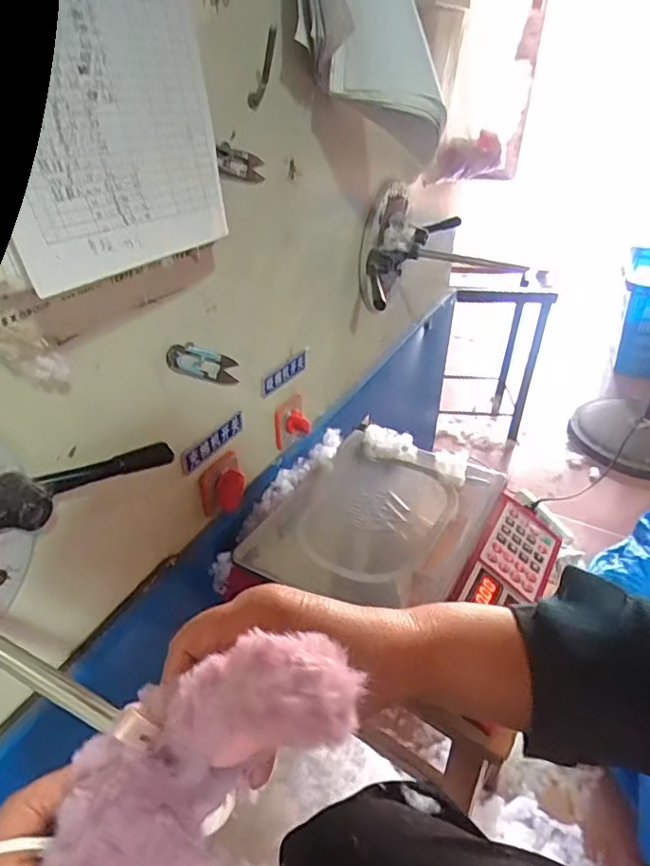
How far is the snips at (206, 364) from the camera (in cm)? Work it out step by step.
Endpoints: (165, 357), (238, 379)
Real span ≈ 7.6 cm
Span in the image = √((238 − 165)² + (379 − 357)²) = 76 px
Focal length ≈ 570 px
Depth = focal length × real span ÷ span in the image = 570 × 7.6 ÷ 76 = 57.0 cm
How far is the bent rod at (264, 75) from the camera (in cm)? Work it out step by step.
Endpoints: (276, 28), (251, 109)
Real span ≈ 7.5 cm
Span in the image = √((276 − 251)² + (109 − 28)²) = 85 px
Depth = focal length × real span ÷ span in the image = 570 × 7.5 ÷ 85 = 50.3 cm
